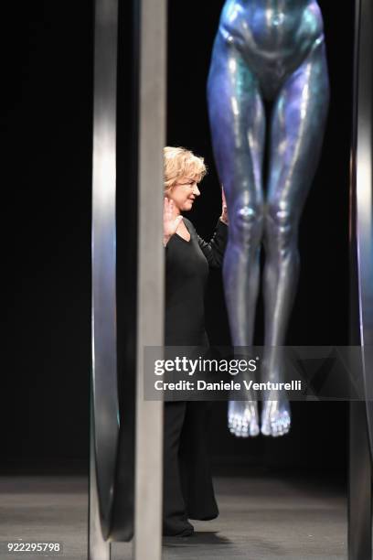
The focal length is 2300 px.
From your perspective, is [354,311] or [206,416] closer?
[354,311]

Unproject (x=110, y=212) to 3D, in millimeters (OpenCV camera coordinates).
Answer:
(-190, -167, 5703)

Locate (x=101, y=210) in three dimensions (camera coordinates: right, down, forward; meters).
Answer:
(-0.21, -0.17, 5.69)

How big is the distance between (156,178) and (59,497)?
5.47 meters

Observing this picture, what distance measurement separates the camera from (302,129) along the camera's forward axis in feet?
17.1

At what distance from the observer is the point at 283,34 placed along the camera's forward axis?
205 inches

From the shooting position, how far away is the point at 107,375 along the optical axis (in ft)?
18.2

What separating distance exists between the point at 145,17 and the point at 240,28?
29.8 inches

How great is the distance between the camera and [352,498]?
5.54 m

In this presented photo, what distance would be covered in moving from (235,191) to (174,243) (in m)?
1.47

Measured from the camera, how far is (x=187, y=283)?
6703mm

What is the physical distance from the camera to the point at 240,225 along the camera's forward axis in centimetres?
513

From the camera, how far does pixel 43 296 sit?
40.4 feet

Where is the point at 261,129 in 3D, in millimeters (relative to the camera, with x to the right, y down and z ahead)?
(171, -342, 5223)

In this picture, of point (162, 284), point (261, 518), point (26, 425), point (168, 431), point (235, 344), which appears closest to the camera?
point (162, 284)

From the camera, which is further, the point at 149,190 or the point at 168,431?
the point at 168,431

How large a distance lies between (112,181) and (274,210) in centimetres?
66

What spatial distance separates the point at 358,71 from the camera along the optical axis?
18.5 feet

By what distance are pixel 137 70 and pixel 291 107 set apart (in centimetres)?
80

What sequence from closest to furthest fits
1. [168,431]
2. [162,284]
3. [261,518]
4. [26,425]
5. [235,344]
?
[162,284] → [235,344] → [168,431] → [261,518] → [26,425]

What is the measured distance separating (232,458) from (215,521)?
4121 mm

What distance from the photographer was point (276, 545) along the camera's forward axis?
705 cm

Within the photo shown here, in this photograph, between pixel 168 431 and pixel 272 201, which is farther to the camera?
pixel 168 431
